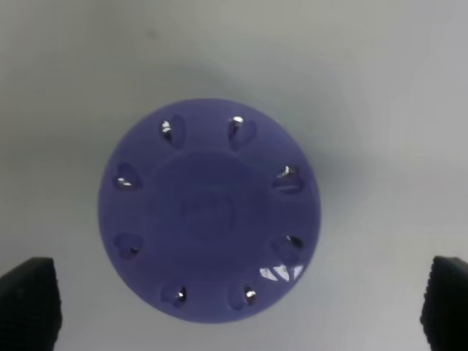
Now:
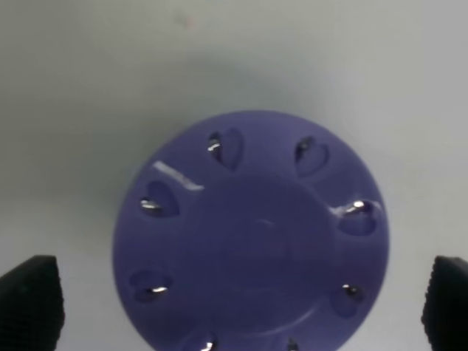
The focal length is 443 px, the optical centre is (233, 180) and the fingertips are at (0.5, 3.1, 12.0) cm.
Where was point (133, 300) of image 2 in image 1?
[119, 257]
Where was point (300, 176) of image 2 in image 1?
[234, 150]
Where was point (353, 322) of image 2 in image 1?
[297, 267]
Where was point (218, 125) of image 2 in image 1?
[165, 113]
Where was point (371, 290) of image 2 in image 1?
[309, 239]
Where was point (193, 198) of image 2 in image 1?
[152, 173]
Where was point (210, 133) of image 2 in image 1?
[159, 120]
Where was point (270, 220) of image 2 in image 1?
[213, 186]
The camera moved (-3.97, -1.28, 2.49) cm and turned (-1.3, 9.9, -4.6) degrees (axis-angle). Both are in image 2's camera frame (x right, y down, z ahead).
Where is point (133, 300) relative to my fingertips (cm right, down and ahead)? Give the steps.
Same point in image 1: (119, 257)
Lens distortion: small
With the camera's turn undone = (119, 257) rotated by (1.3, -9.9, 4.6) degrees = (27, 238)
Shift in x = 27 − 133 = -106 px
Pixels from centre = 27 − 233 = -206 px
Depth = (focal length × move right − pixels from centre × move ahead) ÷ shift = (443 × (-3.97) − (-206) × 2.49) ÷ (-106) = (-1758.71 − (-512.94)) ÷ (-106) = -1245.77 ÷ (-106) = 11.8 cm
Right of the camera = (x − centre x) × depth ÷ focal length = (133 − 233) × 11.8 ÷ 443 = -2.7 cm
Down from the camera = (y − centre y) × depth ÷ focal length = (300 − 180) × 11.8 ÷ 443 = 3.2 cm
From the fingertips = (right, down, depth) − fingertips = (-2.7, 3.2, 11.8) − (0.5, 3.1, 12.0) = (-3.2, 0.1, -0.2) cm
Is that point where the fingertips would close? maybe
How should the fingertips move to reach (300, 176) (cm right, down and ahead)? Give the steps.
Same point in image 1: (234, 150)
Lens distortion: small
With the camera's turn undone = (234, 150) rotated by (1.3, -9.9, 4.6) degrees = (160, 136)
Shift in x = 160 − 300 = -140 px
Pixels from centre = 160 − 233 = -73 px
Depth = (focal length × move right − pixels from centre × move ahead) ÷ shift = (443 × (-3.97) − (-73) × 2.49) ÷ (-140) = (-1758.71 − (-181.77)) ÷ (-140) = -1576.94 ÷ (-140) = 11.3 cm
Right of the camera = (x − centre x) × depth ÷ focal length = (300 − 233) × 11.3 ÷ 443 = 1.7 cm
Down from the camera = (y − centre y) × depth ÷ focal length = (176 − 180) × 11.3 ÷ 443 = -0.1 cm
From the fingertips = (right, down, depth) − fingertips = (1.7, -0.1, 11.3) − (0.5, 3.1, 12.0) = (1.2, -3.2, -0.7) cm
Is that point where the fingertips would close? no
